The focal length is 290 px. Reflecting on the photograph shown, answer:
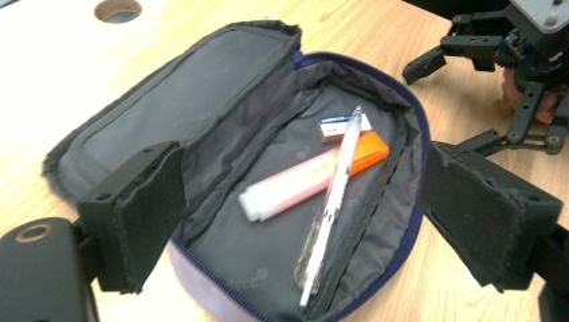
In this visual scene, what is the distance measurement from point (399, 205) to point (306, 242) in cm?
7.2

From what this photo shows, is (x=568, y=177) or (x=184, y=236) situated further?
(x=568, y=177)

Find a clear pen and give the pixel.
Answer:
[332,207]

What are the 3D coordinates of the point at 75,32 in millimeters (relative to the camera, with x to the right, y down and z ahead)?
(-212, -130, 293)

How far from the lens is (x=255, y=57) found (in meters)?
0.244

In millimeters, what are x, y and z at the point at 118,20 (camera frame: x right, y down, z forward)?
(-180, -153, 314)

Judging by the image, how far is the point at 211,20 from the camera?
1.068 ft

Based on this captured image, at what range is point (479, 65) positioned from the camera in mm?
279

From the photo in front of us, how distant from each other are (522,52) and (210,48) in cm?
25.5

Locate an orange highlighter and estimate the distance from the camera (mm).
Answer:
[309, 176], 209 mm

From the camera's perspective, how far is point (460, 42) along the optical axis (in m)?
0.262

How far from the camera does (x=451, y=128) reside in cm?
27.9

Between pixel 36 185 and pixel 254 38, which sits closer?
pixel 36 185

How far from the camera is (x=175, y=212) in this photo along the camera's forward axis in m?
0.095

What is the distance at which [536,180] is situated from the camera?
254mm

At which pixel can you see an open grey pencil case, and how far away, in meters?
(222,101), 0.216 meters

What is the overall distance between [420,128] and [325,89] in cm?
9.5

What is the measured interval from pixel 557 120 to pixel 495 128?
0.271ft

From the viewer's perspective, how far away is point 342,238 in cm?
19.8

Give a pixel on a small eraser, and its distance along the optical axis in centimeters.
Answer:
(344, 125), 24.3 centimeters
